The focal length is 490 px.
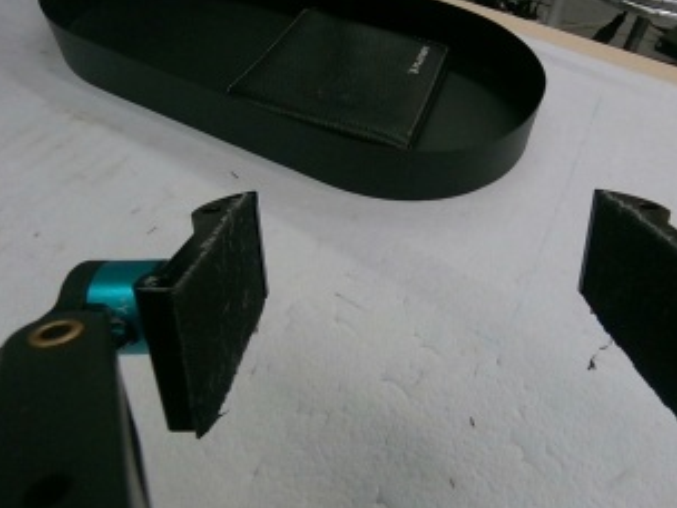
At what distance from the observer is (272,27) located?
0.327 meters

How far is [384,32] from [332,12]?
51mm

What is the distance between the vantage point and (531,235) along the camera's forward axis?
21.3cm

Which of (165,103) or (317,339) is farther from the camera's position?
(165,103)

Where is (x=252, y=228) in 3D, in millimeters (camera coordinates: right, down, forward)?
(-19, -6, 112)

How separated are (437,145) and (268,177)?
0.090m

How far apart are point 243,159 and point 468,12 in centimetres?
16.8

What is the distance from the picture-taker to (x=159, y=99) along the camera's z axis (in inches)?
9.96

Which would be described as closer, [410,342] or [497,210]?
[410,342]

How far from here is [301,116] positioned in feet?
0.780

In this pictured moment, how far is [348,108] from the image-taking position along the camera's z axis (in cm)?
24.5

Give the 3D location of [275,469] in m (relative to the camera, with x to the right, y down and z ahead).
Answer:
(-0.019, 0.065, 0.149)

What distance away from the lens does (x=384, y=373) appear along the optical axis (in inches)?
6.66

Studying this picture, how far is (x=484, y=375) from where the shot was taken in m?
0.169

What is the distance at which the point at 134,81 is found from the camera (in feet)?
0.832

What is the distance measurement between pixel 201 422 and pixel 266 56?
0.236 metres

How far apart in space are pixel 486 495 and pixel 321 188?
145 mm

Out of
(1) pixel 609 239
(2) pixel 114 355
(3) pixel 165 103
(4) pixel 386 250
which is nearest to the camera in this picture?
(2) pixel 114 355

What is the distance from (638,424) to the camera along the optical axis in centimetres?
15.7

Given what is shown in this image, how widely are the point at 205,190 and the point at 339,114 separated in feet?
0.243

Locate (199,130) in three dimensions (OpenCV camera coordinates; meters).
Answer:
(-0.070, -0.063, 0.253)

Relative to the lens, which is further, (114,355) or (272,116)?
(272,116)

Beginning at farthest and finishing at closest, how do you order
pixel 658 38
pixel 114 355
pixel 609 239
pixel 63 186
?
pixel 658 38 → pixel 63 186 → pixel 609 239 → pixel 114 355
